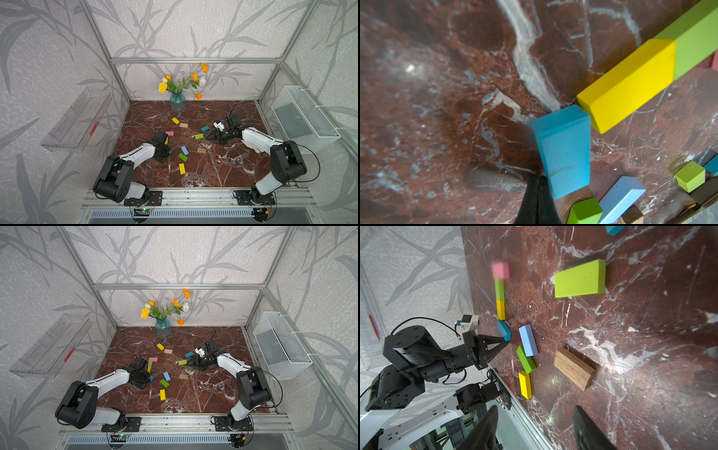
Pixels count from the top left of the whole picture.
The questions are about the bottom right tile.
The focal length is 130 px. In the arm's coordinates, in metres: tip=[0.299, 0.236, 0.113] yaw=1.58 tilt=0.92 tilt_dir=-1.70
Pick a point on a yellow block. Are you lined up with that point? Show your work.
Yellow block: at (500, 309)
Where the gripper would land if lowered straight down: (604, 363)
Offset right in the picture ~ -0.273 m
Offset up in the picture ~ 0.032 m
Picture right, in the arm's axes = (cos(yaw), sin(yaw)) = (cos(1.58), sin(1.58)) = (-0.009, 1.000)
Picture up, in the arm's axes = (-sin(yaw), cos(yaw)) = (-1.000, -0.009)
Move = offset right * picture right + offset up * picture up = -0.273 * (-0.009, 1.000) + 0.032 * (-1.000, -0.009) = (-0.030, -0.273) m
New position = tip + move = (0.299, 0.236) + (-0.030, -0.273) = (0.269, -0.037) m
Length of the move = sqrt((-0.030)**2 + (-0.273)**2) = 0.275 m
Lined up (within 0.02 m)? 0.275 >= 0.02, so no
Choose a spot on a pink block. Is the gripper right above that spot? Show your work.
Pink block: at (500, 270)
Where the gripper would land if lowered straight down: (604, 363)
Offset right in the picture ~ -0.244 m
Offset up in the picture ~ 0.116 m
Picture right, in the arm's axes = (cos(yaw), sin(yaw)) = (cos(1.58), sin(1.58)) = (-0.009, 1.000)
Picture up, in the arm's axes = (-sin(yaw), cos(yaw)) = (-1.000, -0.009)
Move = offset right * picture right + offset up * picture up = -0.244 * (-0.009, 1.000) + 0.116 * (-1.000, -0.009) = (-0.114, -0.245) m
New position = tip + move = (0.299, 0.236) + (-0.114, -0.245) = (0.185, -0.009) m
Length of the move = sqrt((-0.114)**2 + (-0.245)**2) = 0.270 m
Lined up (within 0.02 m)? 0.270 >= 0.02, so no
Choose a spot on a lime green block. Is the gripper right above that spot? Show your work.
Lime green block: at (499, 289)
Where the gripper would land if lowered straight down: (604, 363)
Offset right in the picture ~ -0.269 m
Offset up in the picture ~ 0.079 m
Picture right, in the arm's axes = (cos(yaw), sin(yaw)) = (cos(1.58), sin(1.58)) = (-0.009, 1.000)
Picture up, in the arm's axes = (-sin(yaw), cos(yaw)) = (-1.000, -0.009)
Move = offset right * picture right + offset up * picture up = -0.269 * (-0.009, 1.000) + 0.079 * (-1.000, -0.009) = (-0.077, -0.270) m
New position = tip + move = (0.299, 0.236) + (-0.077, -0.270) = (0.222, -0.034) m
Length of the move = sqrt((-0.077)**2 + (-0.270)**2) = 0.281 m
Lined up (within 0.02 m)? 0.281 >= 0.02, so no
